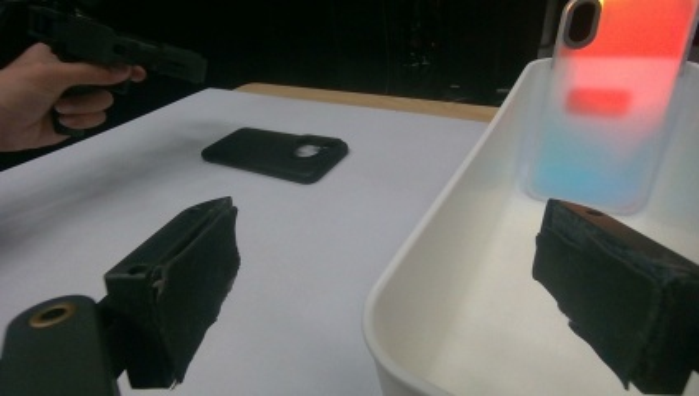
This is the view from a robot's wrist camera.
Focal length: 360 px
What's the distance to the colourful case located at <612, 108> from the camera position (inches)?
9.7 in from the camera.
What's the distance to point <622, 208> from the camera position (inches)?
10.0 in from the camera.
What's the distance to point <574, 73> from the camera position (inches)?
10.0 in from the camera.
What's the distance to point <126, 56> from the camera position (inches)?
12.1 in from the camera.
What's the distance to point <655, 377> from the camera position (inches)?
2.6 in from the camera.
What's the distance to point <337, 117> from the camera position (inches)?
18.6 in from the camera.
